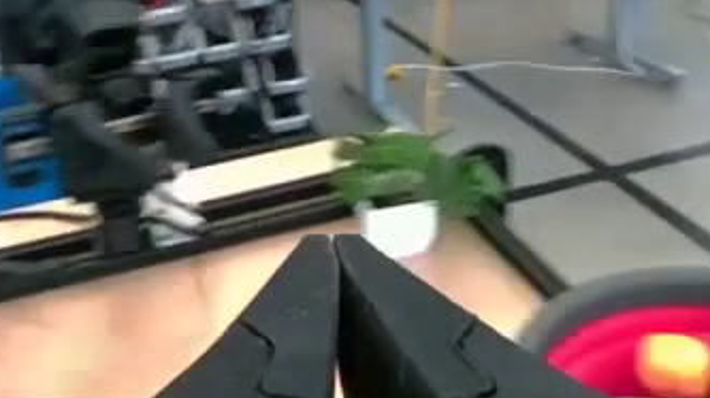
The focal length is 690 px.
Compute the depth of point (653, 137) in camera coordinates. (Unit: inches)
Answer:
around 109.3in
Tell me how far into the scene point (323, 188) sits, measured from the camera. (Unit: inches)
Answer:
around 32.5in
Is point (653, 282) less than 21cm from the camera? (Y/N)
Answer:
N
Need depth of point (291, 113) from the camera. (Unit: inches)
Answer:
around 103.8in
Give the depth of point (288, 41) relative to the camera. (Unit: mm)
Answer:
around 2448mm
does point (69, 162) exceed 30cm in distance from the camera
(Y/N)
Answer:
Y
